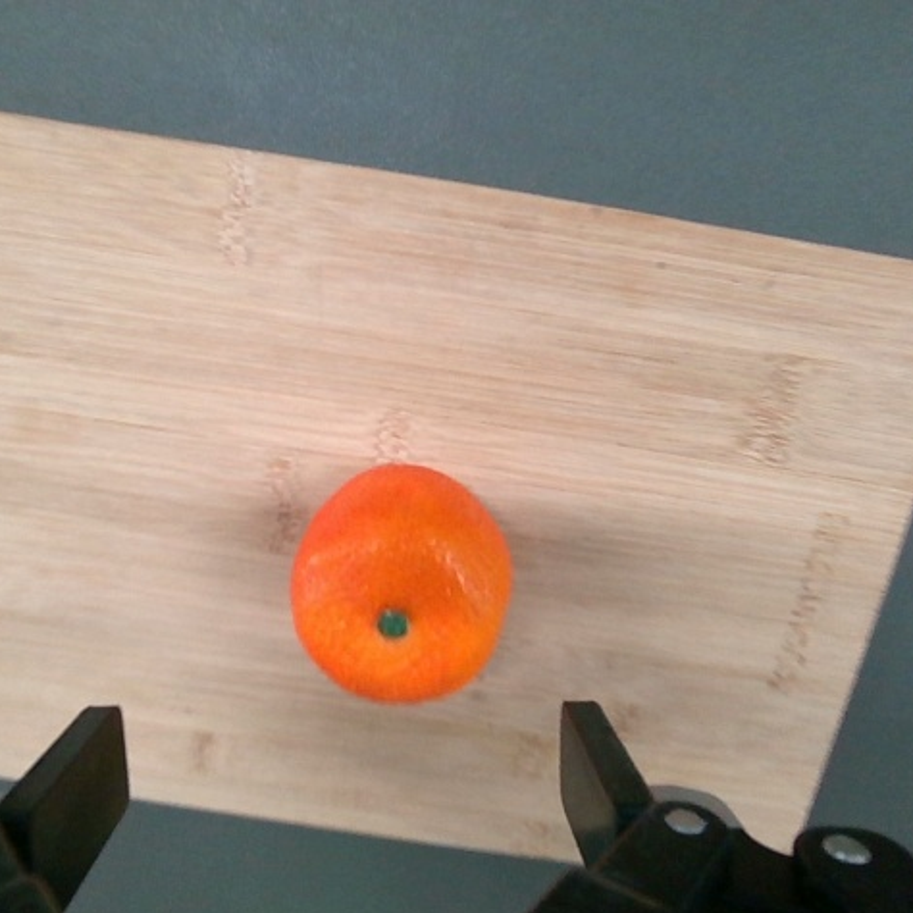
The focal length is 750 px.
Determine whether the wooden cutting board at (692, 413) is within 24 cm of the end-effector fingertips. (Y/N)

Y

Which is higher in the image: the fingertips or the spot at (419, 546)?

the spot at (419, 546)

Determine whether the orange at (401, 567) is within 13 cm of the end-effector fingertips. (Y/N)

Y

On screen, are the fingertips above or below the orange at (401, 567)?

below

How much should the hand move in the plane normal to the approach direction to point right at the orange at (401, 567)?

1.3 cm right, 3.2 cm up

